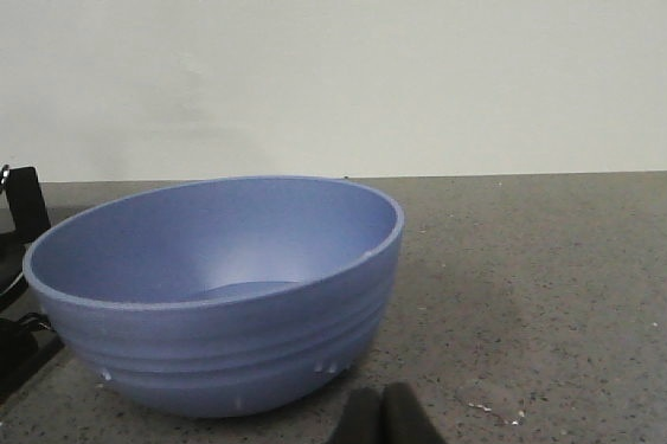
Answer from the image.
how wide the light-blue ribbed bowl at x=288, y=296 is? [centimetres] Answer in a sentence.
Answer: From the image, the width of the light-blue ribbed bowl at x=288, y=296 is estimated at 11.9 centimetres.
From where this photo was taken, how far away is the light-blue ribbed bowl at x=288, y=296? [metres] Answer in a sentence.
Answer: Looking through the camera, the light-blue ribbed bowl at x=288, y=296 is about 0.183 metres away.
